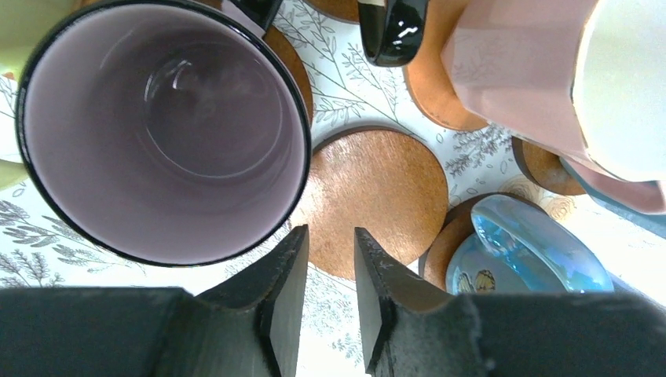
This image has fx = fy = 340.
sideways alignment to the bare brown coaster seen at (539, 164): 14.5cm right
approach-axis distance from the jaw tips to the mauve mug seen at (162, 129): 5.4cm
